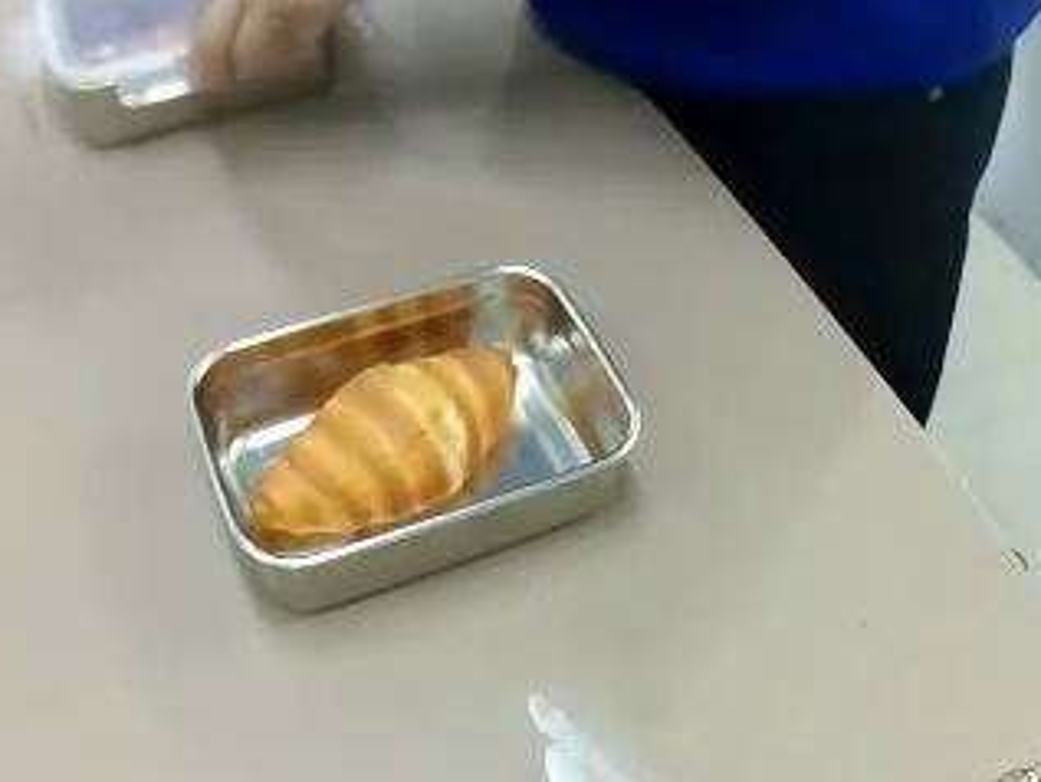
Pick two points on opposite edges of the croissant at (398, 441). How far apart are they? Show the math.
True size ≈ 12.3 cm
Edges: (258, 485), (509, 407)
Size in the image = √((509 - 258)² + (485 - 407)²) = 263 px
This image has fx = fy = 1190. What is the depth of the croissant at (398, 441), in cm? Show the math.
Depth = focal length · true size / size in the image = 1190 · 12.3 / 263 = 55.7 cm
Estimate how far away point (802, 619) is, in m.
0.528
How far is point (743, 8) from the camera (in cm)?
65.2
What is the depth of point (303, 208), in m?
0.666
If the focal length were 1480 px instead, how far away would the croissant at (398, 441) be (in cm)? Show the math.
Depth = focal length · true size / size in the image = 1480 · 12.3 / 263 = 69.2 cm
